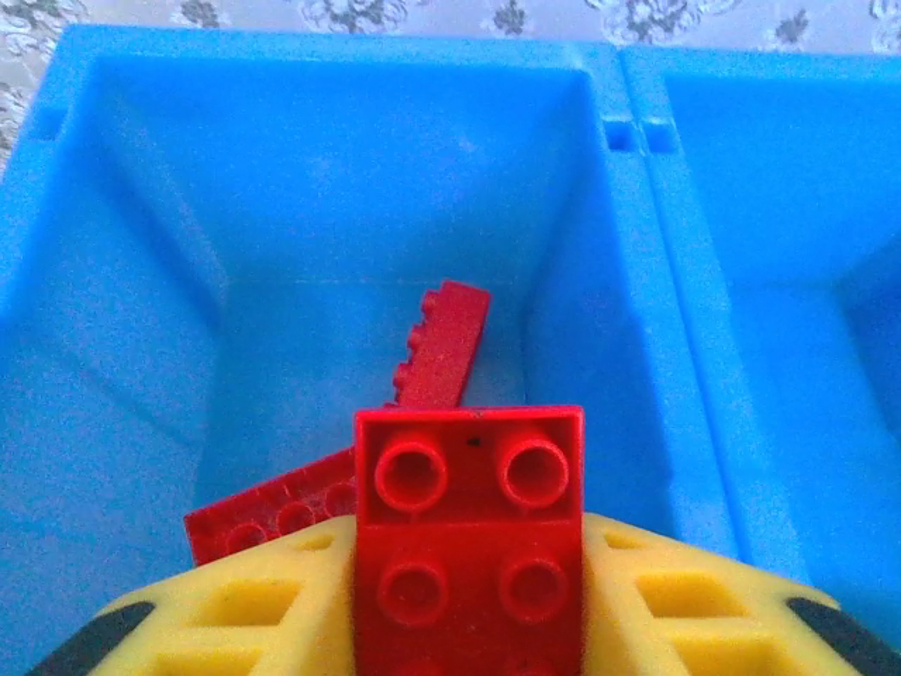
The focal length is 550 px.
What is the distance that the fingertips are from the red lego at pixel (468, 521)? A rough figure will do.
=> 2 cm
